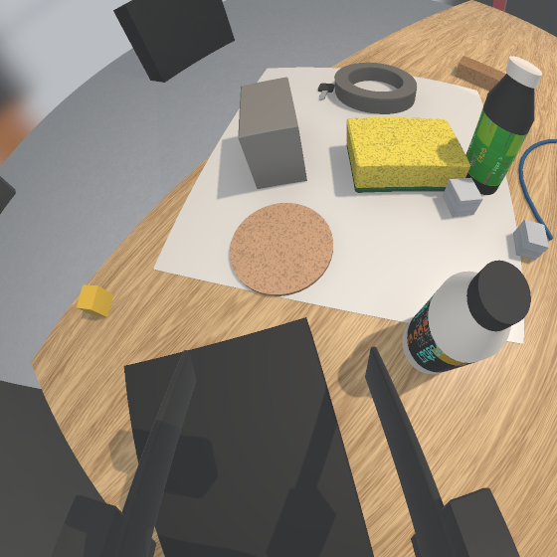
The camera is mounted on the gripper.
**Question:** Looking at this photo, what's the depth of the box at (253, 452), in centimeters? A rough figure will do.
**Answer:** 14 cm or so.

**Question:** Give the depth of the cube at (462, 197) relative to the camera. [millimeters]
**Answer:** It's 215 mm away.

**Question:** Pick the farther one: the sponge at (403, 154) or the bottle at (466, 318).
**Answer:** The sponge, it's more distant.

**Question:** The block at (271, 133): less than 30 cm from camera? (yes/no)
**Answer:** yes

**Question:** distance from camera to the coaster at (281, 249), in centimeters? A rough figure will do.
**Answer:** 25 cm, roughly.

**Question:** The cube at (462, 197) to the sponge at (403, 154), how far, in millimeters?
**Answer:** 65 mm

